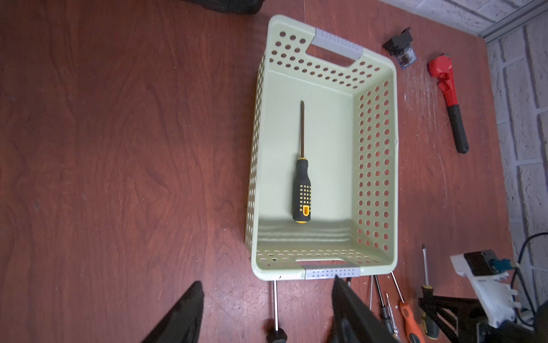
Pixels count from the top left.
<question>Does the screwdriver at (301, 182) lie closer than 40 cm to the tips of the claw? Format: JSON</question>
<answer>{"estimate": true}</answer>
